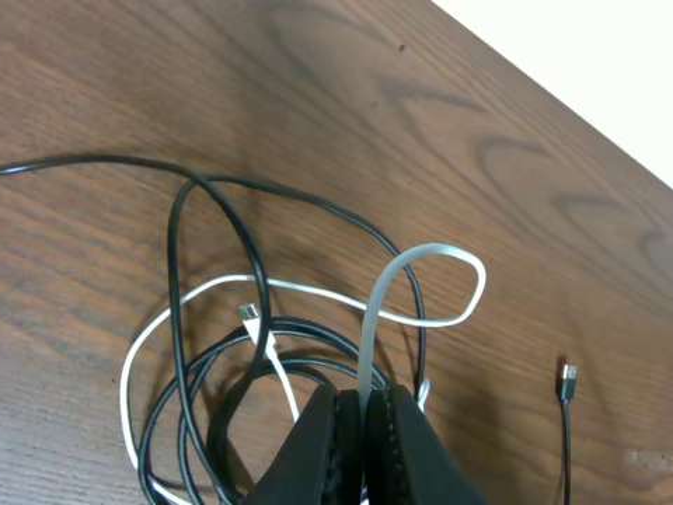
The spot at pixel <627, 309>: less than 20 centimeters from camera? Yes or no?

No

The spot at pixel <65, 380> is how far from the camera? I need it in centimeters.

23.7

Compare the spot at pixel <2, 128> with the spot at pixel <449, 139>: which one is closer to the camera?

spot at pixel <2, 128>

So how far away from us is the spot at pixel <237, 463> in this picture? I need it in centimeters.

26.6

